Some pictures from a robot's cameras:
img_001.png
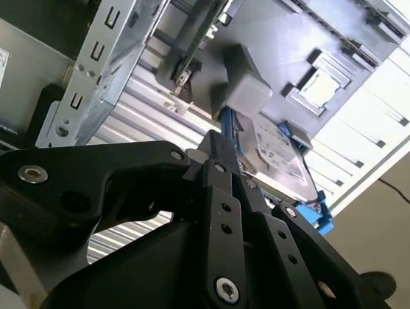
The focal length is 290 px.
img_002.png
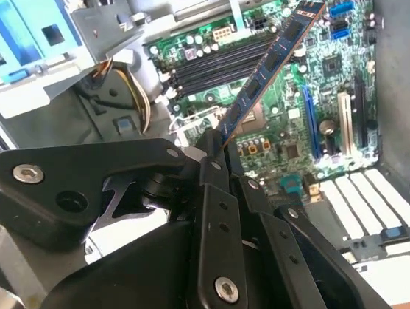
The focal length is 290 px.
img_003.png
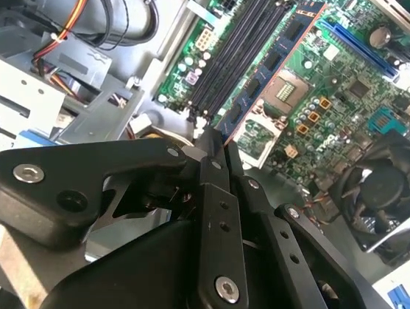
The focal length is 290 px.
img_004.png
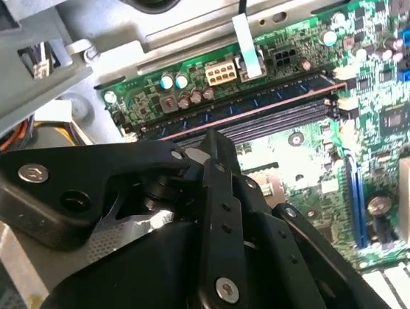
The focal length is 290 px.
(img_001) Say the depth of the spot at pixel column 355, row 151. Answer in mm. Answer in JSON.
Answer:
{"value_mm": 405}
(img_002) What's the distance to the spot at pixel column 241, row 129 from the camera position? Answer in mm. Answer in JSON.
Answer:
{"value_mm": 376}
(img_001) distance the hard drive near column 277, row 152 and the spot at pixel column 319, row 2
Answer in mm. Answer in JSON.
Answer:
{"value_mm": 163}
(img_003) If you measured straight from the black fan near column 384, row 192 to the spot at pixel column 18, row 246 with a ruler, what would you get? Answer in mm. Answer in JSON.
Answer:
{"value_mm": 286}
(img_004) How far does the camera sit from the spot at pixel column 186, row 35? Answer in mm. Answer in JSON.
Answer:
{"value_mm": 197}
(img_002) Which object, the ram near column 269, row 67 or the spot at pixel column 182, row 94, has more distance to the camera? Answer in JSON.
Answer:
{"value": "spot at pixel column 182, row 94"}
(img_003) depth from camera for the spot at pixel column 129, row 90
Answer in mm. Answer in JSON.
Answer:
{"value_mm": 312}
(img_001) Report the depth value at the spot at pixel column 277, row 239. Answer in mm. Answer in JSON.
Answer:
{"value_mm": 88}
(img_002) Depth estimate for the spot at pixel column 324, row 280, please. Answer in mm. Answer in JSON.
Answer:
{"value_mm": 92}
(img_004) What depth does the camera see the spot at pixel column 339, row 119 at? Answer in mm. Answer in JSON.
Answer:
{"value_mm": 196}
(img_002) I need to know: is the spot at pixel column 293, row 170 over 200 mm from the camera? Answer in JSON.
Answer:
{"value": true}
